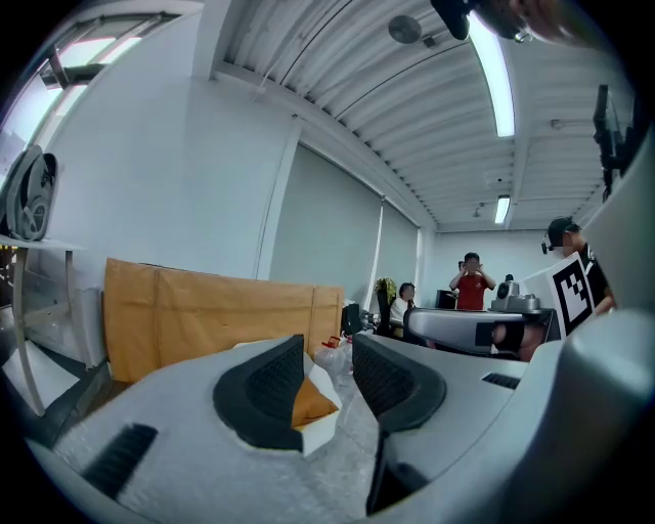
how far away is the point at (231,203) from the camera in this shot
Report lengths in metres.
Approx. 0.985 metres
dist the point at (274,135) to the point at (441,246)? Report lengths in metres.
Approx. 4.439 metres
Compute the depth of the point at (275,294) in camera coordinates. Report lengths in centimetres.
Approx. 114.2 centimetres
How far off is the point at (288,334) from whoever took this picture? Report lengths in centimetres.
Approx. 119.5 centimetres
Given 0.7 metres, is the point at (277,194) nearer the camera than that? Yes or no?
No
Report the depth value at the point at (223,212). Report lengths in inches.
Approx. 37.6 inches
